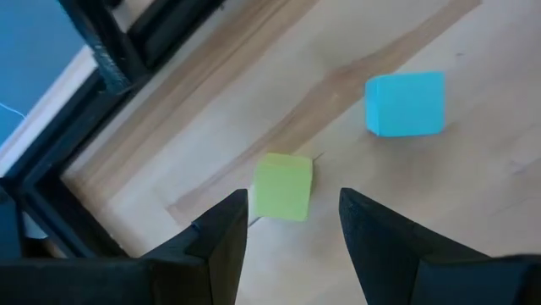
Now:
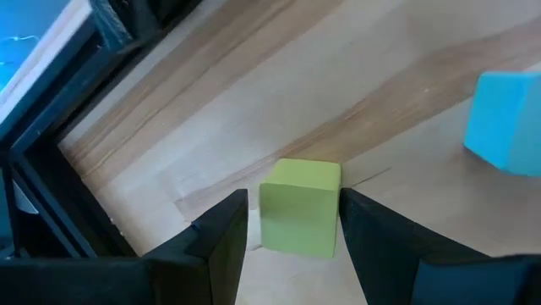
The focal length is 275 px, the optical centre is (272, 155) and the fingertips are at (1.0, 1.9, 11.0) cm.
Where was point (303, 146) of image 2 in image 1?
[263, 145]
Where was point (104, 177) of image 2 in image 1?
[103, 199]
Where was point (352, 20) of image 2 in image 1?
[283, 51]
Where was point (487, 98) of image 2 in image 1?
[372, 95]
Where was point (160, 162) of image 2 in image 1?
[152, 176]
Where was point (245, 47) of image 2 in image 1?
[213, 78]
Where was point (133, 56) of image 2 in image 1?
[124, 98]
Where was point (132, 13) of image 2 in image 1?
[127, 65]
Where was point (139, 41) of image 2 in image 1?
[133, 84]
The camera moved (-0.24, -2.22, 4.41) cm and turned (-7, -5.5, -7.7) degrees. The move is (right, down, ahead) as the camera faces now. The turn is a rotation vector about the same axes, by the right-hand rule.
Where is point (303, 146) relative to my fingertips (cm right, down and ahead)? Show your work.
Match in image 1: (263, 145)
Lens distortion: small
Without the rotation = (263, 145) rotated by (7, 5.5, 7.7) degrees = (293, 112)
Parallax in y = 112 − 146 = -34 px
Pixels from centre = 112 − 155 = -43 px
Depth = (focal length × move down − pixels from centre × move ahead) / parallax = (275 × (-2.22) − (-43) × 4.41) / (-34) = (-610.5 − (-189.63)) / (-34) = -420.87 / (-34) = 12.4 cm
Right of the camera = (x − centre x) × depth / focal length = (303 − 272) × 12.4 / 275 = 1.4 cm
Down from the camera = (y − centre y) × depth / focal length = (146 − 155) × 12.4 / 275 = -0.4 cm
Offset = (right, down, depth) − fingertips = (1.4, -0.4, 12.4) − (1.0, 1.9, 11.0) = (0.4, -2.3, 1.4) cm
Between the fingers? no
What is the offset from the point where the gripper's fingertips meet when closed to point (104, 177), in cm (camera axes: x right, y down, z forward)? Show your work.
Match in image 1: (103, 199)
Lens distortion: small
Without the rotation = (103, 199) rotated by (7, 5.5, 7.7) degrees = (137, 144)
Parallax in x = 137 − 104 = 33 px
Pixels from centre = 137 − 272 = -135 px
Depth = (focal length × move right − pixels from centre × move ahead) / parallax = (275 × (-0.24) − (-135) × 4.41) / 33 = (-66 − (-595.35)) / 33 = 529.35 / 33 = 16.0 cm
Right of the camera = (x − centre x) × depth / focal length = (104 − 272) × 16.0 / 275 = -9.8 cm
Down from the camera = (y − centre y) × depth / focal length = (177 − 155) × 16.0 / 275 = 1.3 cm
Offset = (right, down, depth) − fingertips = (-9.8, 1.3, 16.0) − (1.0, 1.9, 11.0) = (-10.8, -0.6, 5.0) cm
Between the fingers? no
